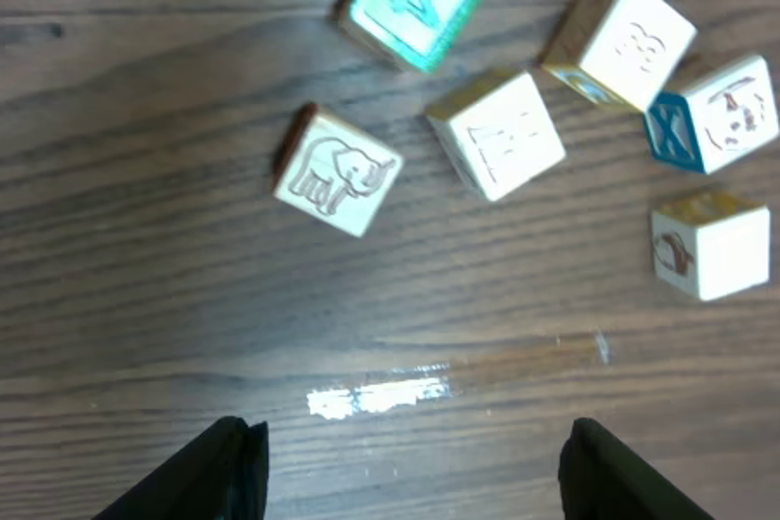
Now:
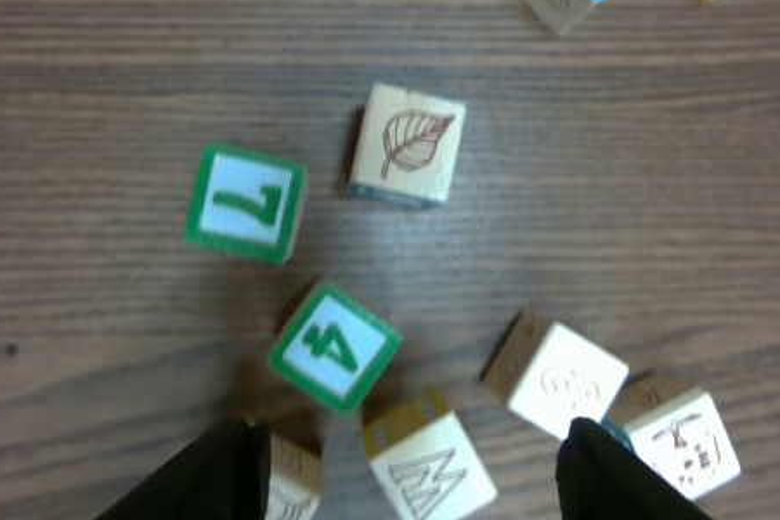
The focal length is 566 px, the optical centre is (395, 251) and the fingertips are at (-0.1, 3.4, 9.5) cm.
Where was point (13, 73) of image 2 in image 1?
out of view
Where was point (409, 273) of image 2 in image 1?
out of view
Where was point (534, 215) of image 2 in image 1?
out of view
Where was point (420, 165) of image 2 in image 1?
out of view
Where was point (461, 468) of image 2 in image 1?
[534, 129]
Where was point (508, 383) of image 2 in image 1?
[576, 49]
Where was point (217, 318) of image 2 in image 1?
out of view
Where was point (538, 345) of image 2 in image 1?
[611, 3]
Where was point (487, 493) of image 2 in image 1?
[558, 152]
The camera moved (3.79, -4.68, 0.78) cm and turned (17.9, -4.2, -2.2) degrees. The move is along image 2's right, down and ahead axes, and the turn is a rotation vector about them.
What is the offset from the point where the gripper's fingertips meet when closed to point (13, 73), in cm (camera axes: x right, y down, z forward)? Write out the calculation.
Match in image 1: out of view, so can't triangulate
Estimated depth ≈ 18.3 cm
Right of the camera ≈ -12.5 cm
Down from the camera ≈ -5.8 cm
From the fingertips = (right, down, depth) - fingertips = (-12.5, -5.8, 18.3) - (-0.1, 3.4, 9.5) = (-12.4, -9.2, 8.8) cm
Is that point where the fingertips would close? no
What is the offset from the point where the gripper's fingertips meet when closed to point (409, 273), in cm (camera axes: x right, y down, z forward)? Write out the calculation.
Match in image 1: out of view, so can't triangulate
Estimated depth ≈ 19.8 cm
Right of the camera = (x - centre x) * depth / focal length = (409 - 395) * 19.8 / 566 = 0.5 cm
Down from the camera = (y - centre y) * depth / focal length = (273 - 251) * 19.8 / 566 = 0.8 cm
From the fingertips = (right, down, depth) - fingertips = (0.5, 0.8, 19.8) - (-0.1, 3.4, 9.5) = (0.6, -2.6, 10.3) cm
Is that point where the fingertips would close? no
